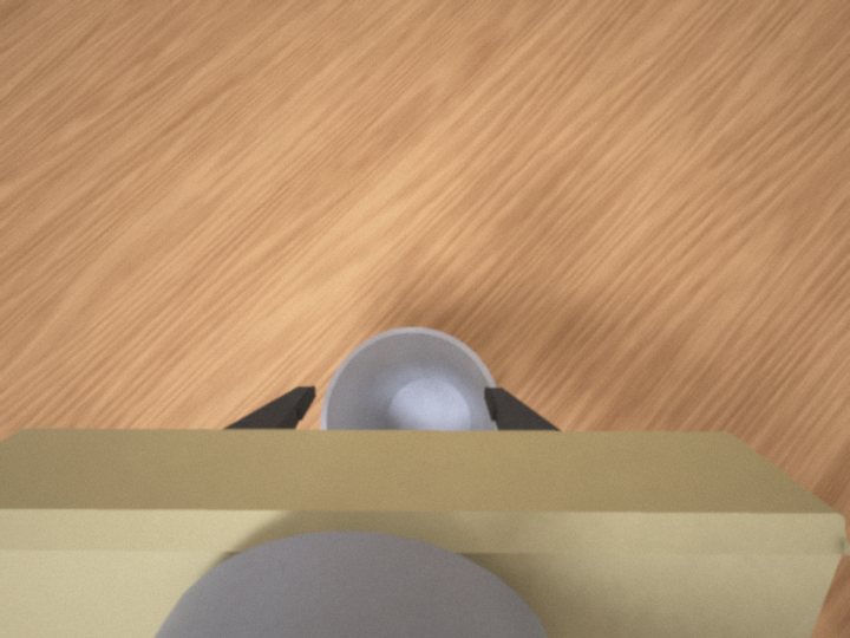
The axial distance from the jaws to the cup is 0.107 metres.
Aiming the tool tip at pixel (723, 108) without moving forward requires 0.243 metres right and 0.145 metres up.
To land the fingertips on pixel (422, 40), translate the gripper 0.006 metres right, 0.221 metres up and 0.284 metres forward.
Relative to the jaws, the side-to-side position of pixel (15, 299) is 0.351 metres left.
